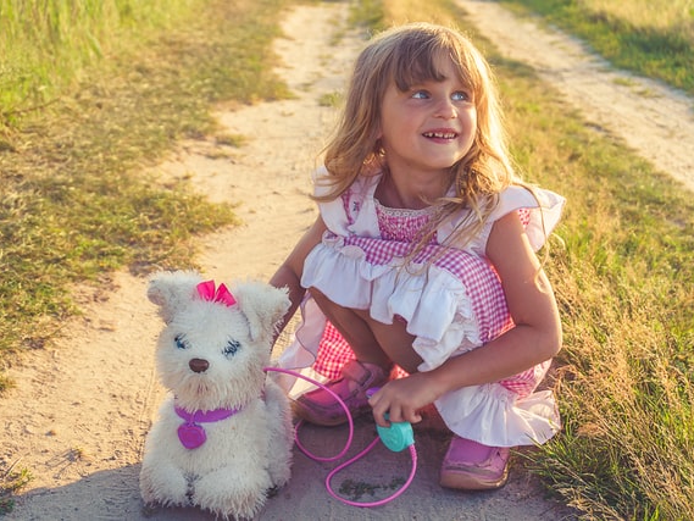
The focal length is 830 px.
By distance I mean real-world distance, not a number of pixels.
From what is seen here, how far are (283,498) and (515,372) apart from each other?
0.74 metres

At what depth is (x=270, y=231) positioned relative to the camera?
4.19 m

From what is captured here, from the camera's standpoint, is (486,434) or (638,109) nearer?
(486,434)

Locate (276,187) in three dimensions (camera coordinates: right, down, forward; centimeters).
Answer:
(-42, -43, 488)

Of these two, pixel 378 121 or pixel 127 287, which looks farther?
pixel 127 287

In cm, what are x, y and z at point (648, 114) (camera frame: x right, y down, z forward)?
(249, -121, 693)

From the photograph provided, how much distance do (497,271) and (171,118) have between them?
12.4 feet

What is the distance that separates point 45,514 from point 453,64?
5.50 ft

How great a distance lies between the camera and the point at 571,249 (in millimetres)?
3405

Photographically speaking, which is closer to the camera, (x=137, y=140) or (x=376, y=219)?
(x=376, y=219)

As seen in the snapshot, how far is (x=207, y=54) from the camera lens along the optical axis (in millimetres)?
8074

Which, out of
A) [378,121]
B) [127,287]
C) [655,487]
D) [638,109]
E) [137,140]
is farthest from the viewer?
[638,109]

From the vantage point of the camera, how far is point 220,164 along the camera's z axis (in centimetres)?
515

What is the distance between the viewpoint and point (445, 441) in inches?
103

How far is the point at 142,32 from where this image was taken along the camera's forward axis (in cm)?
820

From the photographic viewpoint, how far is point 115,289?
3.47 m

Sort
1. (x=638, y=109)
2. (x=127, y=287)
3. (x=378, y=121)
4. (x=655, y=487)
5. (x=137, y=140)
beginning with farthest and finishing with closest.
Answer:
(x=638, y=109)
(x=137, y=140)
(x=127, y=287)
(x=378, y=121)
(x=655, y=487)

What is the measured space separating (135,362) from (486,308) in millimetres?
1346

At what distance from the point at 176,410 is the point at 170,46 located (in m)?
6.52

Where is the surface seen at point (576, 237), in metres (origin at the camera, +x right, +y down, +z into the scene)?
(0.97, -0.10, 3.53)

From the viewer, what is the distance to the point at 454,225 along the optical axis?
2.43 m

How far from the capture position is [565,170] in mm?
4927

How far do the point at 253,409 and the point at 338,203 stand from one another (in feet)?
2.36
